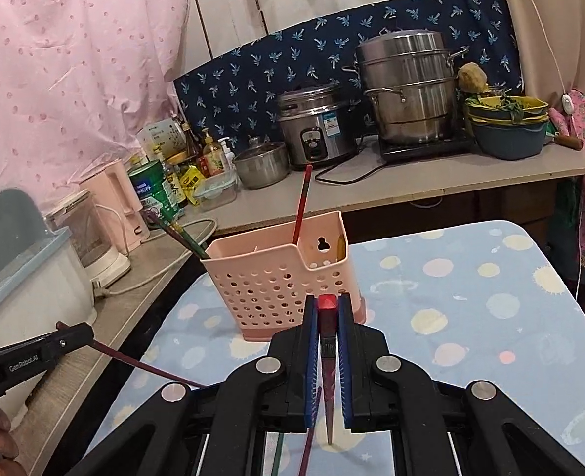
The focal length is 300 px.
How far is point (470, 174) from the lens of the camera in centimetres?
61.8

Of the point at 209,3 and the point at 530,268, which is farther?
the point at 209,3

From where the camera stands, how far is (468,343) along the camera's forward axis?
29.7 cm

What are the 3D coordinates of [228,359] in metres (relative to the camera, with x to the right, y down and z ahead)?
(-0.096, 0.175, 0.416)

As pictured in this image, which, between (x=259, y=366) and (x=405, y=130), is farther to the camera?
(x=405, y=130)

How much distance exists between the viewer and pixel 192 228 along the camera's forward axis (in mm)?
773

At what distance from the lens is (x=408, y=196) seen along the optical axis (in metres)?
0.63

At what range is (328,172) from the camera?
3.034 feet

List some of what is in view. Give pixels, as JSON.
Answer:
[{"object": "red chopstick", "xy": [328, 372]}]

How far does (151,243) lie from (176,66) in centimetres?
92.1

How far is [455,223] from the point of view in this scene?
2.443 feet

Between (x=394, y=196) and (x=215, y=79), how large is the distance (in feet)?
3.18

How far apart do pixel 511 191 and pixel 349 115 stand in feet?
1.86

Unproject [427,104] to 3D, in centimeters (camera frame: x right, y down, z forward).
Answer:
(35.1, -35.7, 70.2)

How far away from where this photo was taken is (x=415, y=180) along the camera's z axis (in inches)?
26.72

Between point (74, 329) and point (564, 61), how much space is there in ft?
4.60

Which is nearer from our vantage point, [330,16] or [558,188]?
[558,188]

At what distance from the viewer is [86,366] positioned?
383mm
